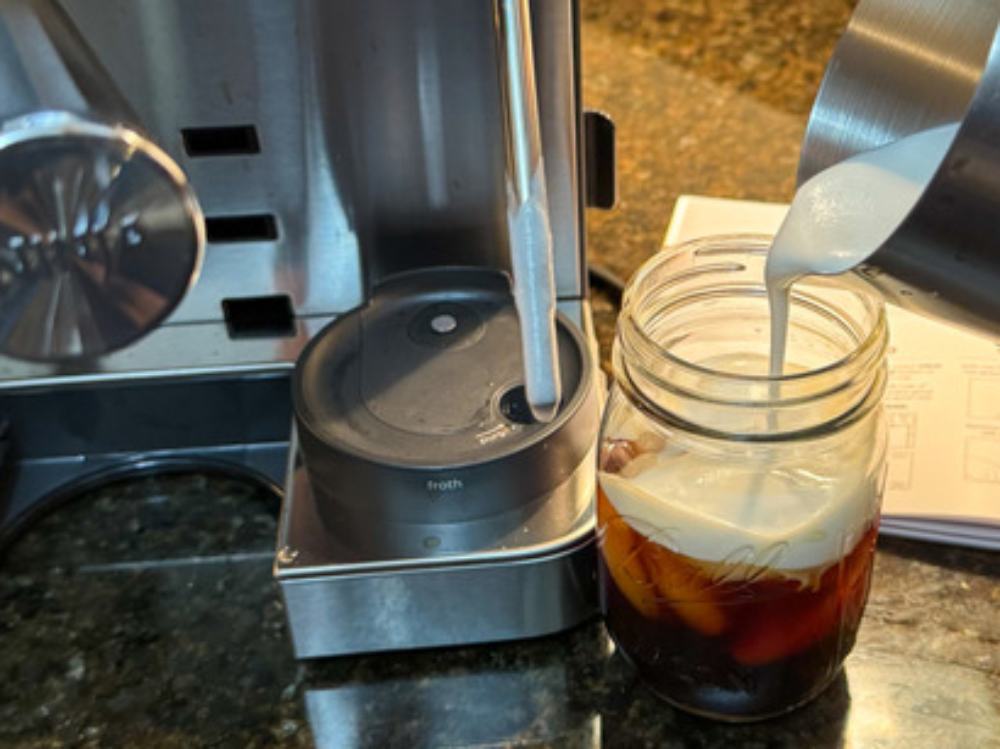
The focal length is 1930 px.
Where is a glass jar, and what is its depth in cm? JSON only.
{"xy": [740, 481], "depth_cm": 52.4}
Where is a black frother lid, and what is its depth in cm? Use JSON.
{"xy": [435, 406], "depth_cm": 55.8}
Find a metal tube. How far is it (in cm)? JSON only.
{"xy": [525, 169], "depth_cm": 48.5}
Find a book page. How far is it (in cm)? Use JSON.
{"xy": [969, 428], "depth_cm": 64.8}
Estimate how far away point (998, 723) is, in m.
0.56
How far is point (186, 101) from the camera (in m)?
0.56
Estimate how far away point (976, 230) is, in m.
0.44
